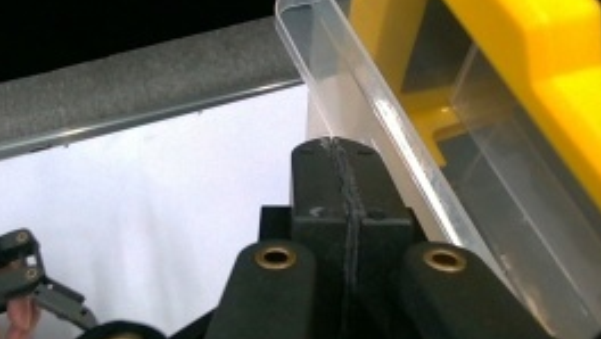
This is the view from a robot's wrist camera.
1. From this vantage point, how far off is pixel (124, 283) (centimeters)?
It's 38.6 centimeters away.
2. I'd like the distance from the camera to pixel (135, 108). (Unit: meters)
I'd say 1.190 meters.
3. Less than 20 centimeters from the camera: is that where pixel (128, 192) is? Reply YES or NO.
NO
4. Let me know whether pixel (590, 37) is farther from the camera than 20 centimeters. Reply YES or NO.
NO
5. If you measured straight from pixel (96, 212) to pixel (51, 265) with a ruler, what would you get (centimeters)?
Just about 5.3 centimeters.
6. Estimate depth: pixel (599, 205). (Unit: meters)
The depth is 0.091 meters.
